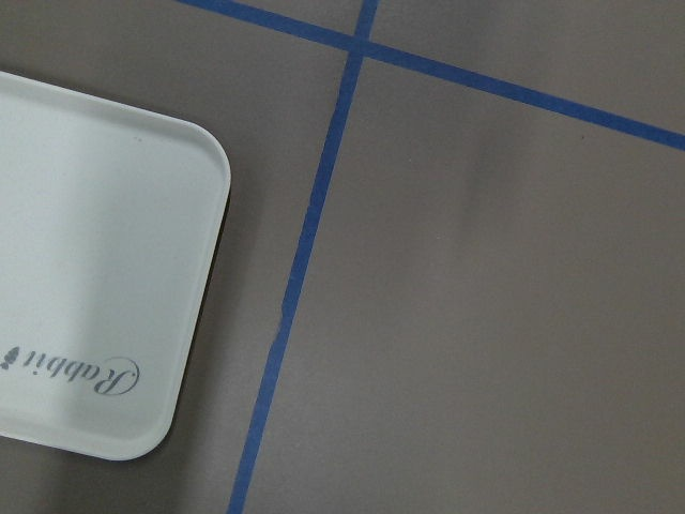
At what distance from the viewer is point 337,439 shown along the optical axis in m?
0.344

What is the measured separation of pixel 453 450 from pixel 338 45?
0.290 m

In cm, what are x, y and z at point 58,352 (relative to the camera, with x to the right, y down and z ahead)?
(-18.8, 6.4, 32.5)

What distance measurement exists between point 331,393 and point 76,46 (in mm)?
283

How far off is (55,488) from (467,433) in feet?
0.937

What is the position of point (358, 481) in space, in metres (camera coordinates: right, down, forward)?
(0.011, 0.159, 0.348)

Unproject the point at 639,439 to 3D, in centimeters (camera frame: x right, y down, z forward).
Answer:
(21.7, 13.5, 35.9)

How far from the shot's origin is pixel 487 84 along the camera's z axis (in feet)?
1.097

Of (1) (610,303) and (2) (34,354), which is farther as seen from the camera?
(1) (610,303)

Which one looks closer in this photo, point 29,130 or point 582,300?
point 29,130

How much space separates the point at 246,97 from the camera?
0.326m

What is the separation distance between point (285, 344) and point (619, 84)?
292 mm

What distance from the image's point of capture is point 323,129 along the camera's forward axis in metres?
0.330

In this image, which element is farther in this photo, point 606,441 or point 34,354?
point 606,441

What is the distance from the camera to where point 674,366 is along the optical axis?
1.173 feet

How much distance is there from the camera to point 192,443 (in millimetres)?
336

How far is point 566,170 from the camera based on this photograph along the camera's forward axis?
343mm

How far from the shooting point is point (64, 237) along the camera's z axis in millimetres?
321

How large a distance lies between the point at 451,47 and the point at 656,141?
0.523 feet

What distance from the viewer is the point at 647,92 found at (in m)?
0.343

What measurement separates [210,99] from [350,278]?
15.1cm
